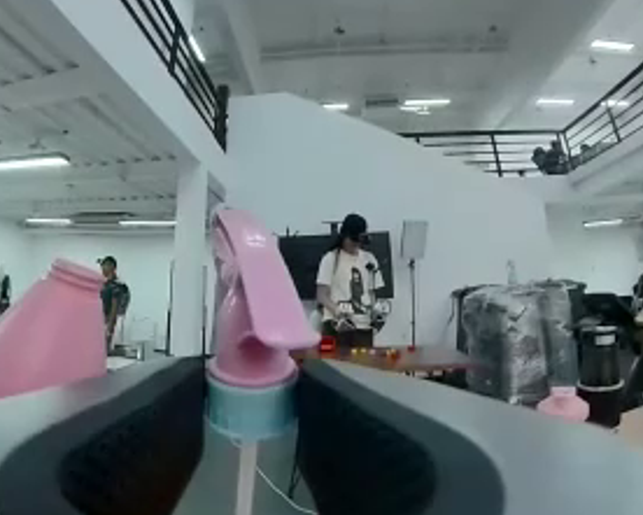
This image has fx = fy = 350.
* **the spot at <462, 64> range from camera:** 556.8 cm
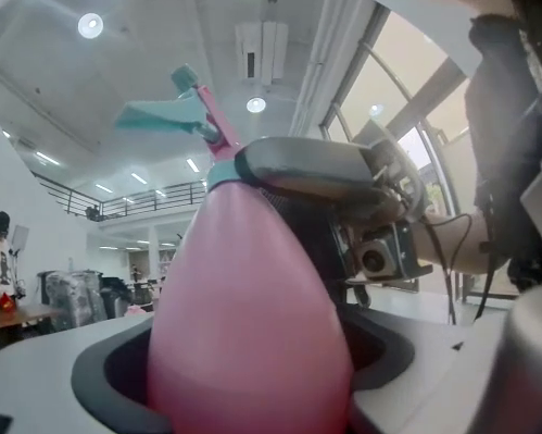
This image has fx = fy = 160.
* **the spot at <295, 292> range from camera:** 4.7 cm
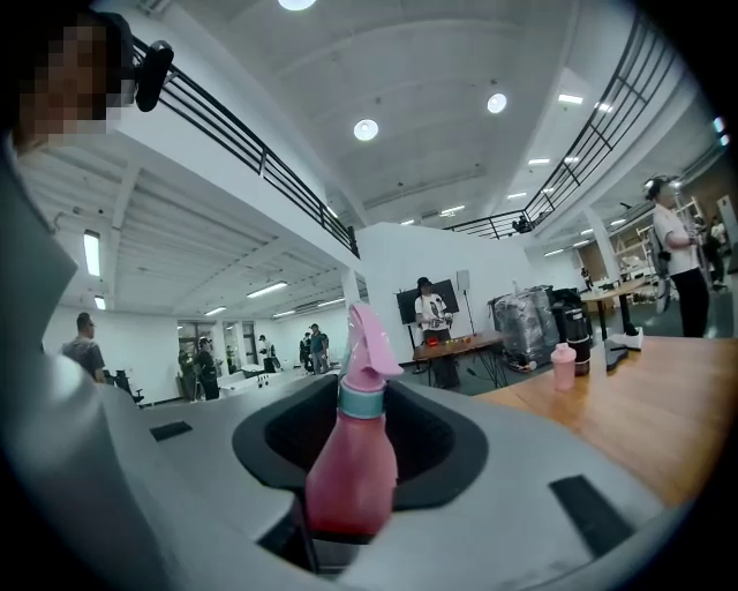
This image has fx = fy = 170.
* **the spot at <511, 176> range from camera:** 413.0 cm
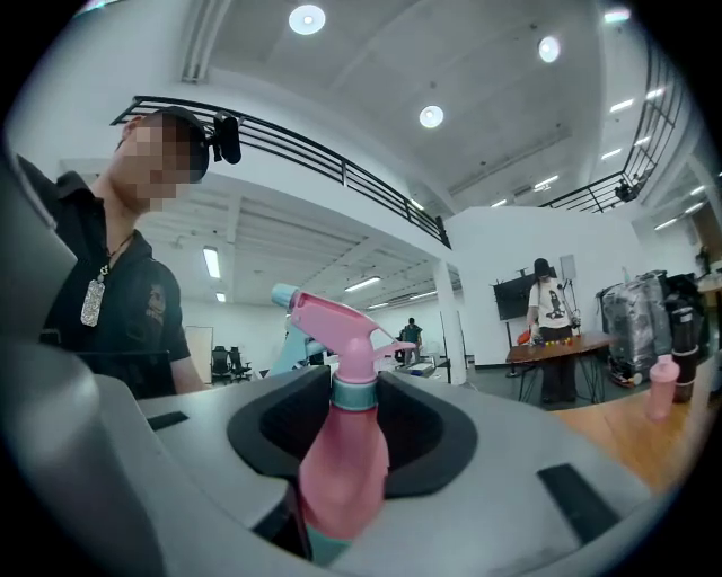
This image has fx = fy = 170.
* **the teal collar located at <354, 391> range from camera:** 8.0 cm
